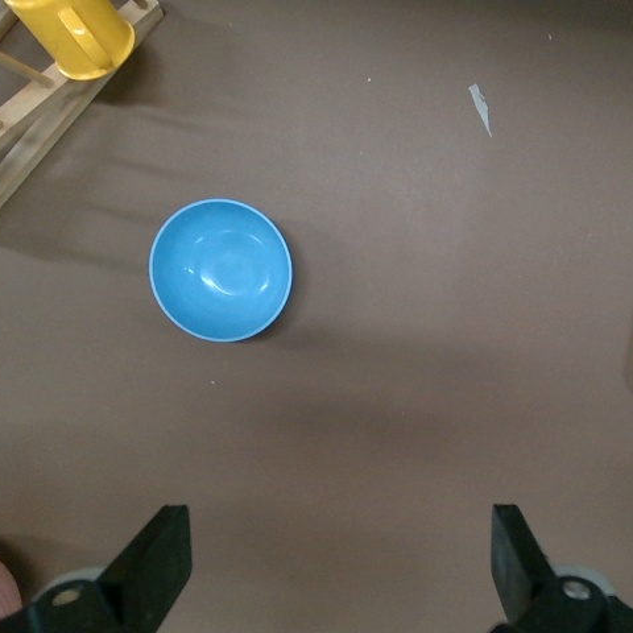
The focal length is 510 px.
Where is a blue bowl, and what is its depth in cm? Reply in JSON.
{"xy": [219, 267], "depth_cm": 52.3}
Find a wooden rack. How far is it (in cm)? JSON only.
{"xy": [34, 118], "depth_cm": 46.3}
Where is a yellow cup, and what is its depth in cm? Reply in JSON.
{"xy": [85, 33], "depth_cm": 40.8}
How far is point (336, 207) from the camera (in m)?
0.528
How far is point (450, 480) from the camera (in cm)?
57.0
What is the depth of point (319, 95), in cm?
51.2
